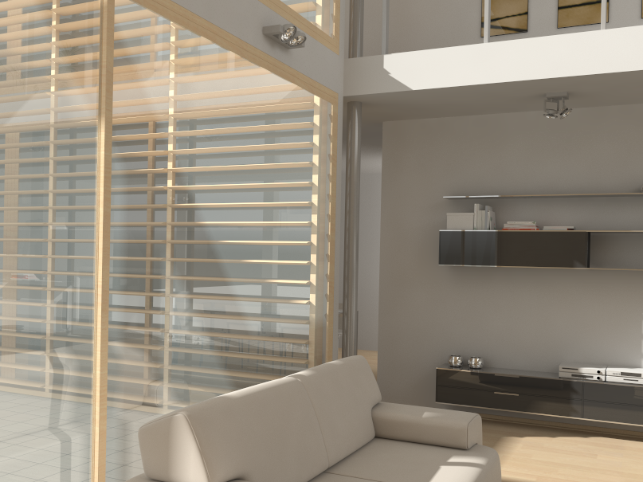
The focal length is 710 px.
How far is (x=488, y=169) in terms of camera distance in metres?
6.34

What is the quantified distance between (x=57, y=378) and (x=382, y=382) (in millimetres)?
4155

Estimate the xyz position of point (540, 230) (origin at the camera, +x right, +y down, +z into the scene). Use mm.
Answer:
(1791, -83, 5853)

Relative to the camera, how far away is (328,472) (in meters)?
3.19

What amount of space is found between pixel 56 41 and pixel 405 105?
359cm

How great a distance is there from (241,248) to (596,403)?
3.23 meters

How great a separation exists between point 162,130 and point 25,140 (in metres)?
0.87

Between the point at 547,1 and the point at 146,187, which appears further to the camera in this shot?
the point at 547,1

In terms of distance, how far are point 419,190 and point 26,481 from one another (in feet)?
15.0

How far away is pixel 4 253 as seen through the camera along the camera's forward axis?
271 centimetres

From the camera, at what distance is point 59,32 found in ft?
9.76

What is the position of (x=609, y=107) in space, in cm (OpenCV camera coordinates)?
(237, -110, 596)

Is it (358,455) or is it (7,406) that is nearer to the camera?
(7,406)

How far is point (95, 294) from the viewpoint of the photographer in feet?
10.4

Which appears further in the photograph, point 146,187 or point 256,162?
point 256,162

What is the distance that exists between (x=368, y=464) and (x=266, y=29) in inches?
108

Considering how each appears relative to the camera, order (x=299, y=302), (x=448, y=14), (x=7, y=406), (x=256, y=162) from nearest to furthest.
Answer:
(x=7, y=406)
(x=256, y=162)
(x=299, y=302)
(x=448, y=14)

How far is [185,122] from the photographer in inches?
148

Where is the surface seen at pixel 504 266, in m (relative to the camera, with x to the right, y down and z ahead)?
(1.53, 0.21, 5.96)

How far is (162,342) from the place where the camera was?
3.59m

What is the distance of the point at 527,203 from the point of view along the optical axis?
619cm

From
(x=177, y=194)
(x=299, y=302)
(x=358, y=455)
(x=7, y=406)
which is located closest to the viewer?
(x=7, y=406)

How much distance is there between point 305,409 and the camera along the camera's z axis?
3141mm
